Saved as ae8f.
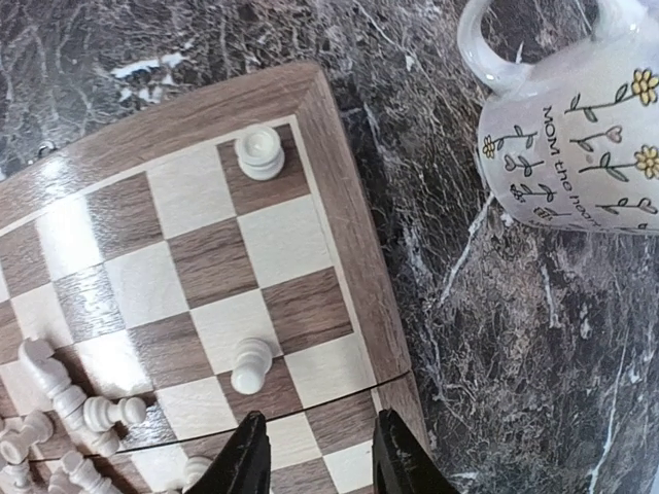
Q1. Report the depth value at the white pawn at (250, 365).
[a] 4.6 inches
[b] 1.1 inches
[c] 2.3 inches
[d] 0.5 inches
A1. [a] 4.6 inches

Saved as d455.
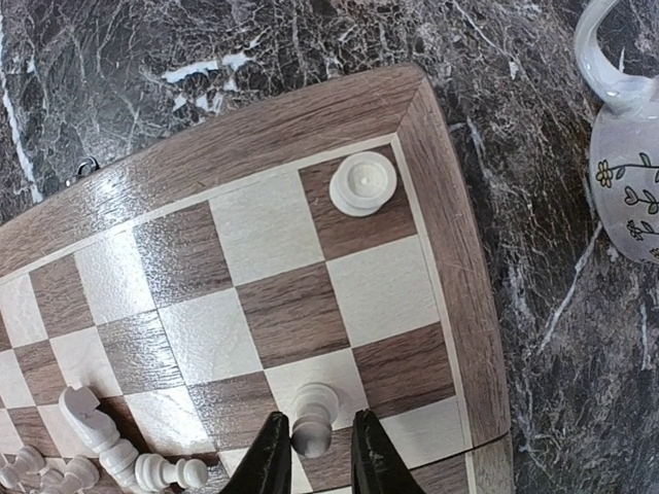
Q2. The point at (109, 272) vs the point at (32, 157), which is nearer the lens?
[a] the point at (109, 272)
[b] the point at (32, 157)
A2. [a] the point at (109, 272)

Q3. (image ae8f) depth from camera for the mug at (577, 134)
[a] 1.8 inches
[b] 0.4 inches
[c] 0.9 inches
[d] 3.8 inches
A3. [d] 3.8 inches

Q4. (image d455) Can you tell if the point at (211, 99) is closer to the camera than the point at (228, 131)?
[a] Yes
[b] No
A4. [b] No

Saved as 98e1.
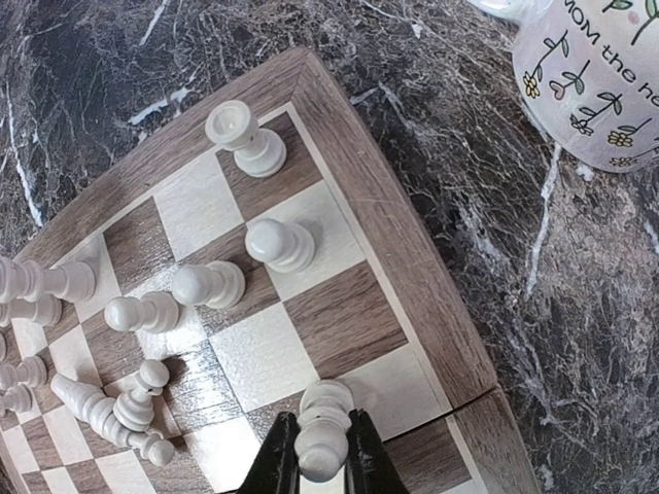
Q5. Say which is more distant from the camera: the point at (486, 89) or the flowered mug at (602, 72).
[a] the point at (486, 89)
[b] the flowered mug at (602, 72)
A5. [a] the point at (486, 89)

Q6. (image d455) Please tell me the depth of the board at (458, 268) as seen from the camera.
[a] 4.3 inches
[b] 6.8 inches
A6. [a] 4.3 inches

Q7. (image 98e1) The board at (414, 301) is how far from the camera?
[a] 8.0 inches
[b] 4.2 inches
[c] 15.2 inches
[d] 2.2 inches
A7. [b] 4.2 inches

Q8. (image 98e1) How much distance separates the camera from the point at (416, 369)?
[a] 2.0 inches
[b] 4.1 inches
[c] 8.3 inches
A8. [b] 4.1 inches

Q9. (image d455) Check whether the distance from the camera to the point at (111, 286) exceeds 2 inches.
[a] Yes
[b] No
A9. [a] Yes

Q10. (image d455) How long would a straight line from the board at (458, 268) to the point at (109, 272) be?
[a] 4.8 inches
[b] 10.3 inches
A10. [a] 4.8 inches

